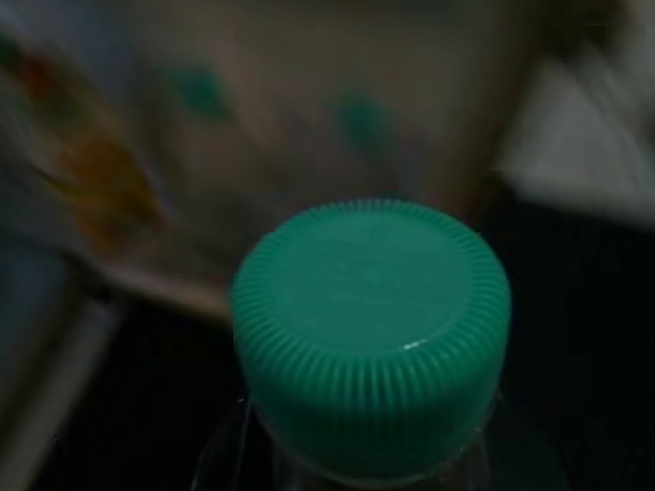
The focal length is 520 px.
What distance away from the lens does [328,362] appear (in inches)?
2.25

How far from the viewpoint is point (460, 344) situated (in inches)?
2.32

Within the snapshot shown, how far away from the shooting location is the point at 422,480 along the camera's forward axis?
0.220 ft

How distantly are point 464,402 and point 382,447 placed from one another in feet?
0.04

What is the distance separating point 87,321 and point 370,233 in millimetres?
809

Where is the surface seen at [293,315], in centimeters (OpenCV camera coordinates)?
(-0.4, 0.8, 6.1)

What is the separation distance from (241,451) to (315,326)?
0.03m

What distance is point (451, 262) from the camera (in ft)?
0.22

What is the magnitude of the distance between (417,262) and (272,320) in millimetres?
20

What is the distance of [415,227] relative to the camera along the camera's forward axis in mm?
73

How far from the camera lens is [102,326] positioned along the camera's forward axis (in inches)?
30.30

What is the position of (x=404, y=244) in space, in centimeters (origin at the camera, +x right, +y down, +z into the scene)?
(1.0, 0.0, 7.0)

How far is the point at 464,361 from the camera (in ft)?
0.19

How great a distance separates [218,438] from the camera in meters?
0.07

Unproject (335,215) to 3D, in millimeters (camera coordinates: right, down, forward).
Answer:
(1, -4, 75)

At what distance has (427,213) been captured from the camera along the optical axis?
0.252 feet
